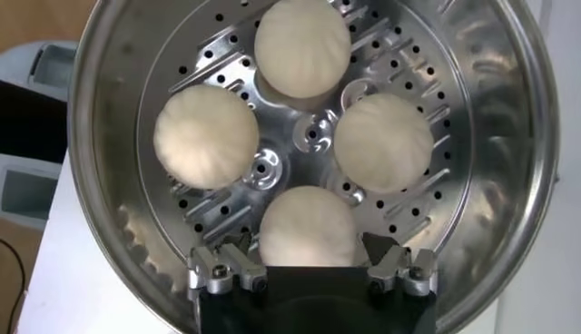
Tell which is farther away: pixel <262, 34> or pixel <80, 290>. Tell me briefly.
I think pixel <80, 290>.
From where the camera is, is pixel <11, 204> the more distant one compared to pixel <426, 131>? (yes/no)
Yes
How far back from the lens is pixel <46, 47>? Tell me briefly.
The depth is 89.0 cm.
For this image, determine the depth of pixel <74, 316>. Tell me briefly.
Roughly 36.5 cm.
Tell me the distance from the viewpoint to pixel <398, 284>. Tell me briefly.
15.3 cm or so.
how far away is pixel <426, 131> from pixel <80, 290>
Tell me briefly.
Close to 43.2 cm.
